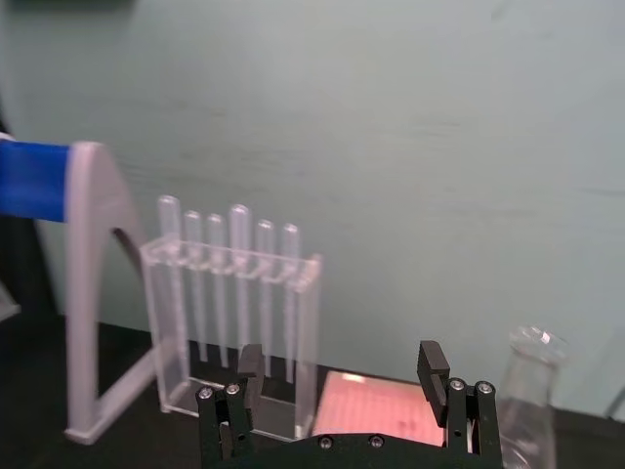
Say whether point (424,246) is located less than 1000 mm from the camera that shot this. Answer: Yes
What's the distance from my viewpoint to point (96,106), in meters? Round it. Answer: 0.74 m, roughly.
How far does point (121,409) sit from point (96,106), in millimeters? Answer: Around 596 mm, point to point.
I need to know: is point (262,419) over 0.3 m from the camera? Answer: Yes
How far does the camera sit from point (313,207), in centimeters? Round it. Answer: About 71 cm from the camera.
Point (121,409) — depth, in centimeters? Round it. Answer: 40 cm.
